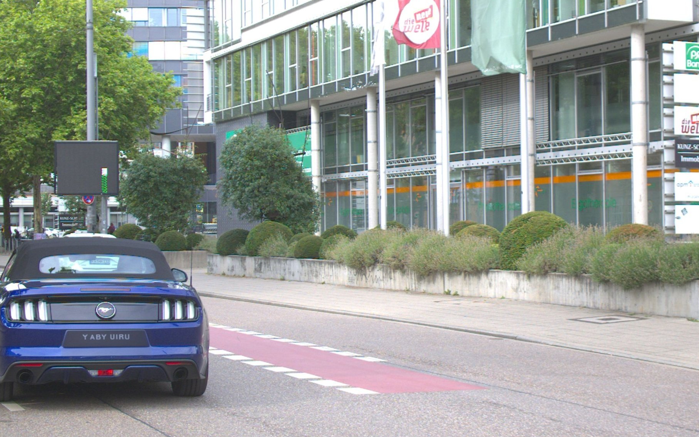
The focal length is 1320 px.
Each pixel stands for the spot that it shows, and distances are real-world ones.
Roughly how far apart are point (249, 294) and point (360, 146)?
23.6 m

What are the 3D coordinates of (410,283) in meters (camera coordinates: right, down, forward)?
(1.32, 1.41, 28.68)

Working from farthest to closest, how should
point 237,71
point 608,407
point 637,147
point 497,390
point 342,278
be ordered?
point 237,71 > point 637,147 > point 342,278 > point 497,390 > point 608,407

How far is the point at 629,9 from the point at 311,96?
866 inches

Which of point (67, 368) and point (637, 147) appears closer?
point (67, 368)

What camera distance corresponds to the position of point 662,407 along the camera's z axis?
11.6m

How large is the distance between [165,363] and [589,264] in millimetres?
13158

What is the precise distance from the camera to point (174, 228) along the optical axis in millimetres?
48478

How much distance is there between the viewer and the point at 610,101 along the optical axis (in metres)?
41.1

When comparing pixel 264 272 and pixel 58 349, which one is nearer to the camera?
pixel 58 349

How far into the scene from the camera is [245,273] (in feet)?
129

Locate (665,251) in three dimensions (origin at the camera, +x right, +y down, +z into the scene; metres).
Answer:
(4.84, 0.51, 20.30)

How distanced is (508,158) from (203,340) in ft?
114

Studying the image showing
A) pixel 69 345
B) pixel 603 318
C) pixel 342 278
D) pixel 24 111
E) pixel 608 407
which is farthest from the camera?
pixel 24 111

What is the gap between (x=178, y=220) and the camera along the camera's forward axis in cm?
4867

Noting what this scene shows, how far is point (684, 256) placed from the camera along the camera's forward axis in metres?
19.7

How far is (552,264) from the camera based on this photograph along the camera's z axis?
23084mm

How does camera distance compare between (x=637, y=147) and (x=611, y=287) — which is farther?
(x=637, y=147)

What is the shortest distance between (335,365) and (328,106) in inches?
1588

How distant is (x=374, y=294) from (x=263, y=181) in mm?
10183

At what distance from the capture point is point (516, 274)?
964 inches

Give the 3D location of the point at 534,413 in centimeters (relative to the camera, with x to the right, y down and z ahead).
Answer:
(153, 161, 1100)

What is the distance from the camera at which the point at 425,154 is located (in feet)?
164
